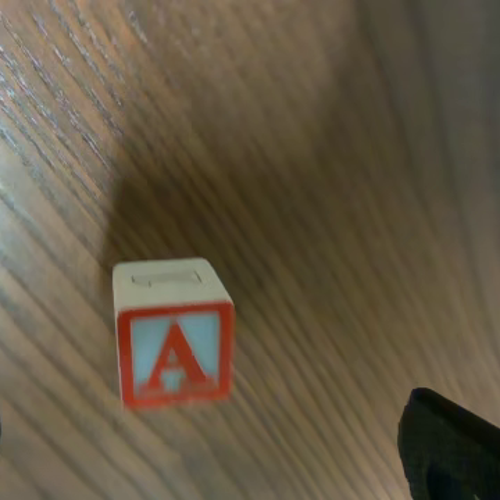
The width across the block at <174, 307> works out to 30 mm.
